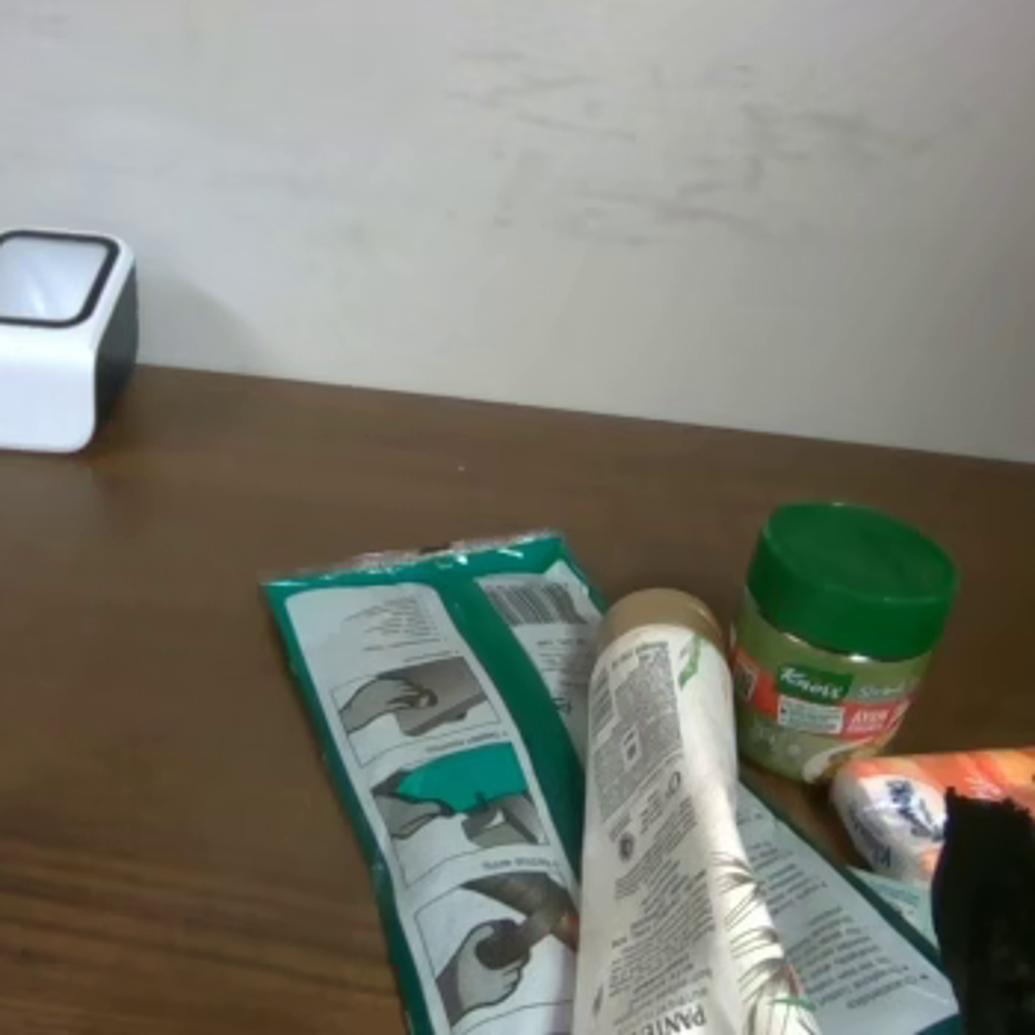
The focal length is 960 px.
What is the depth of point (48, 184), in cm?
58.6
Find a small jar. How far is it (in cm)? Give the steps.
Position in the image: (850, 575)
Endpoints: (783, 774), (876, 512)
Apparent span = sqrt((876 - 783)**2 + (774 - 512)**2) = 278 px
Real span ~ 9.9 cm
Distance = focal length * real span / apparent span = 960 * 9.9 / 278 = 34.2 cm
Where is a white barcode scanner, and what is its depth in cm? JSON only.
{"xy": [28, 353], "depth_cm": 49.1}
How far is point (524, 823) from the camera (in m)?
0.294
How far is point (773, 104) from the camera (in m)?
0.528
